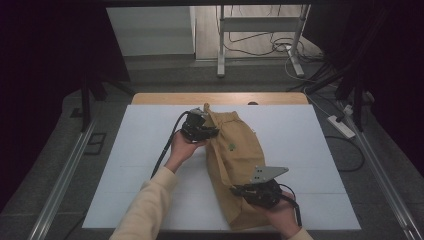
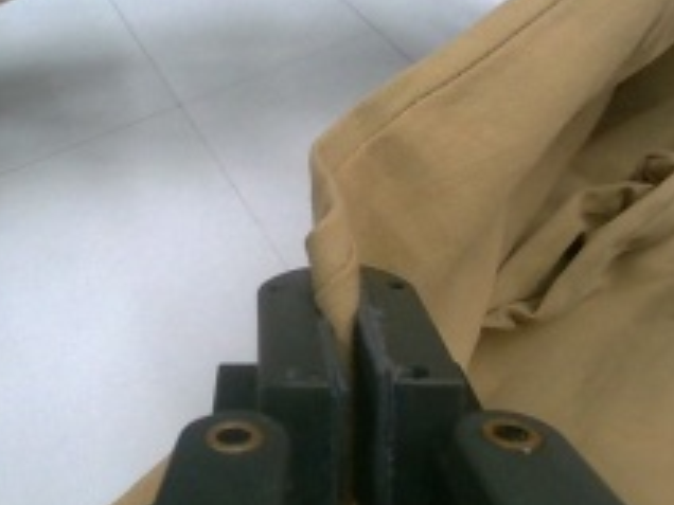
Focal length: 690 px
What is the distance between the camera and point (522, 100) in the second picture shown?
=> ~14.6 centimetres
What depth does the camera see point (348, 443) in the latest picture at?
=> ~8.3 centimetres
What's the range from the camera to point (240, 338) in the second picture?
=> ~21.0 centimetres
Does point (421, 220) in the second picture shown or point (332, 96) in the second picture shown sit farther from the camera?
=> point (332, 96) in the second picture shown
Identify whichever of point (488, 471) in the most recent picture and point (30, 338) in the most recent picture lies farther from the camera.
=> point (30, 338) in the most recent picture
